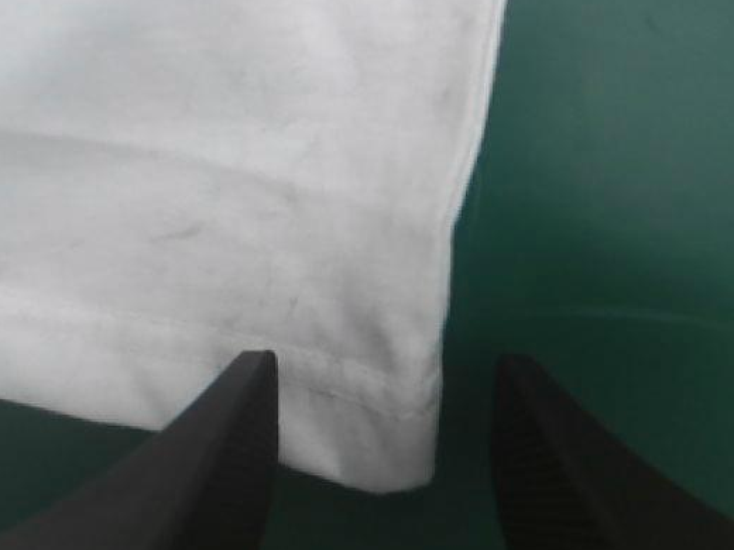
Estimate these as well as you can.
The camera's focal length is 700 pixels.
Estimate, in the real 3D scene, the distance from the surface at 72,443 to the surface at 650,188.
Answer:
Straight line: 11.9 cm.
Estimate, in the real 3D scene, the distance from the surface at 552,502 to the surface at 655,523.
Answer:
Straight line: 1.8 cm.
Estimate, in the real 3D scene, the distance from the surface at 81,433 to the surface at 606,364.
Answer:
Straight line: 10.1 cm.
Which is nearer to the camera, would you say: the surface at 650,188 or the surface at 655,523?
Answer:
The surface at 655,523 is closest.
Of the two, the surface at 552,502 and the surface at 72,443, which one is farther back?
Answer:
I'd go with the surface at 72,443.
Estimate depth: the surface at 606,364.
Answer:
It's 12.6 cm away.
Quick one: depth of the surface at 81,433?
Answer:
14.1 cm or so.
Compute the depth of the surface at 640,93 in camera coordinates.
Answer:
Somewhere near 11.4 cm.
